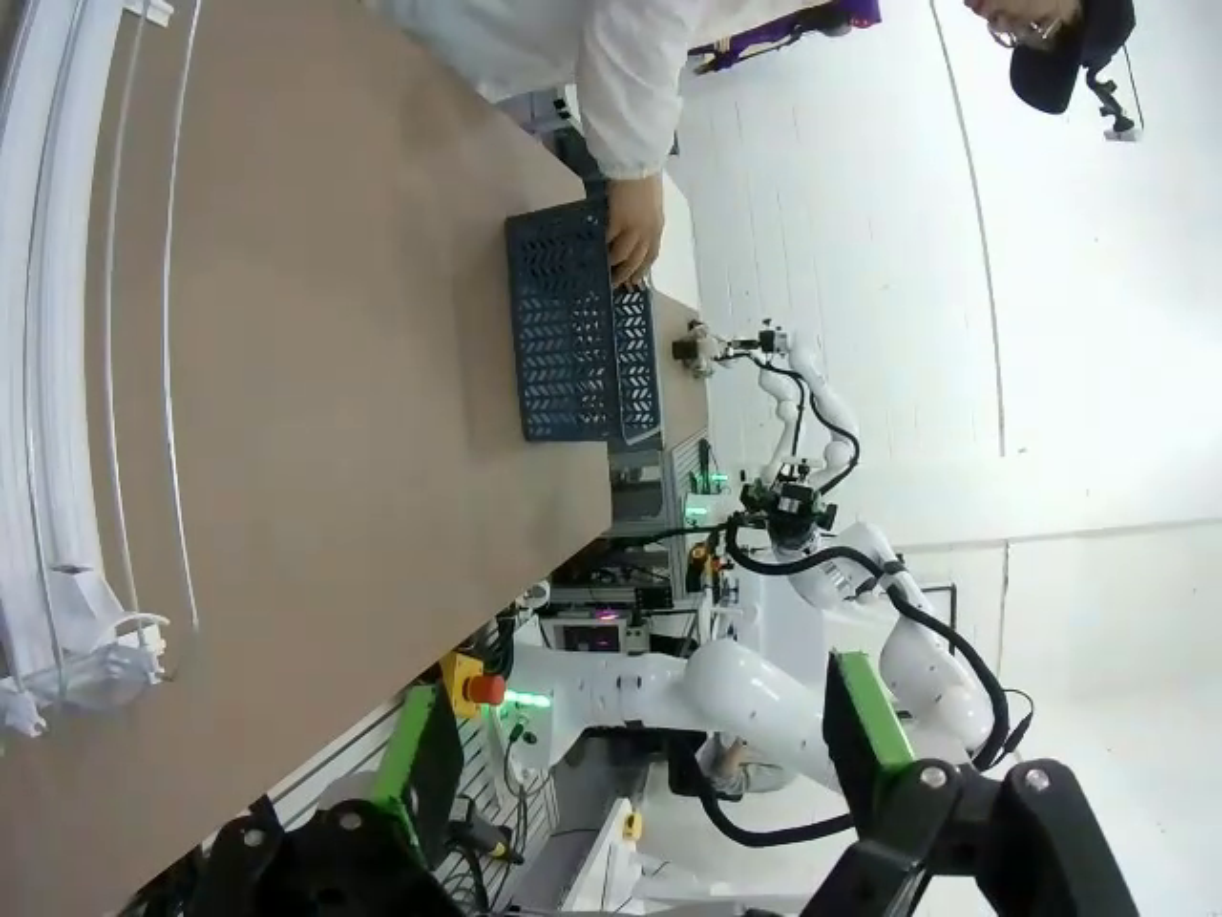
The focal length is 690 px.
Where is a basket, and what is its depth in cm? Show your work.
Position in the image: (583, 335)
Endpoints: (572, 204), (592, 440)
Span in the image = √((592 − 572)² + (440 − 204)²) = 237 px
Actual span ≈ 27.1 cm
Distance = focal length × actual span / span in the image = 690 × 27.1 / 237 = 78.9 cm
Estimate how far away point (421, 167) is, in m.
0.598
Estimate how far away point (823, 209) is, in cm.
390.9
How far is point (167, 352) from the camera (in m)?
0.328
